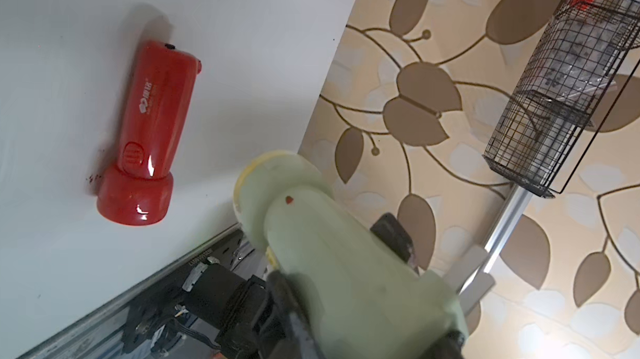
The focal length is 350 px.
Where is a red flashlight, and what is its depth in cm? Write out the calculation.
Pixel: (137, 188)
Edge pixels: (127, 224), (174, 49)
Size in the image = √((174 - 127)² + (224 - 49)²) = 181 px
Real size ≈ 12.1 cm
Distance from the camera = focal length · real size / size in the image = 350 · 12.1 / 181 = 23.4 cm
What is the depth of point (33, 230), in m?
0.22
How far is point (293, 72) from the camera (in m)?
0.48
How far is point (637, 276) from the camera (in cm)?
64.5
